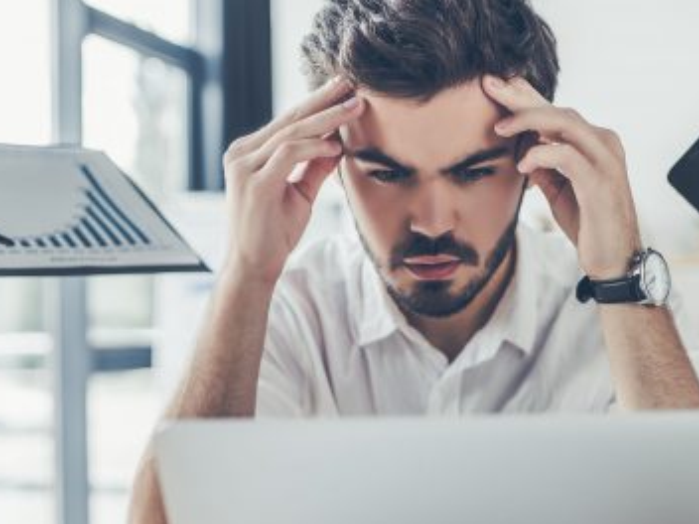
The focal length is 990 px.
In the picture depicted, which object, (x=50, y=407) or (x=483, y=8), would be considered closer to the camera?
(x=483, y=8)

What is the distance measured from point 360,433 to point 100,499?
3274 mm

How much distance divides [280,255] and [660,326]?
1.68ft

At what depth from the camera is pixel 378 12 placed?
1.53 metres

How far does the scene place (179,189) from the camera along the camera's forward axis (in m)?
3.95

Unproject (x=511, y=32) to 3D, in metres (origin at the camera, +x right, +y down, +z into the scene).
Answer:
(0.25, -0.36, 1.55)

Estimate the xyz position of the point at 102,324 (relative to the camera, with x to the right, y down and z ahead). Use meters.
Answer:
(-0.83, 0.21, 3.41)

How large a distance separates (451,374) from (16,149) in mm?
690

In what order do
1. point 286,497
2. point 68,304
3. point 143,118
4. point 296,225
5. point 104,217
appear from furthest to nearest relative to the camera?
1. point 143,118
2. point 68,304
3. point 296,225
4. point 104,217
5. point 286,497

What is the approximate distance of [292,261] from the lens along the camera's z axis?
1.64 m

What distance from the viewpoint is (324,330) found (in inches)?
61.7

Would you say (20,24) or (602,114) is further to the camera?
(602,114)

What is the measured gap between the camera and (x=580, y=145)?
1.35 m

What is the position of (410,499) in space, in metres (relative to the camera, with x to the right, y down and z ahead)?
(0.04, 0.16, 0.66)

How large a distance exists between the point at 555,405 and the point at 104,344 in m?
2.19

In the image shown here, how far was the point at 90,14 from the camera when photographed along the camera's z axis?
10.8ft

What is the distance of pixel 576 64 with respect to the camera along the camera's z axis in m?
3.86

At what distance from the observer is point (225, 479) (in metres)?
0.67

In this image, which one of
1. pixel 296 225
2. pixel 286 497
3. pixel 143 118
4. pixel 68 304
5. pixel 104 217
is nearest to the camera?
pixel 286 497

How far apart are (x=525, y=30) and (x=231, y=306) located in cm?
66

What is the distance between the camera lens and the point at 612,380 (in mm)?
1392

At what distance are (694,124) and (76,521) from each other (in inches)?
103
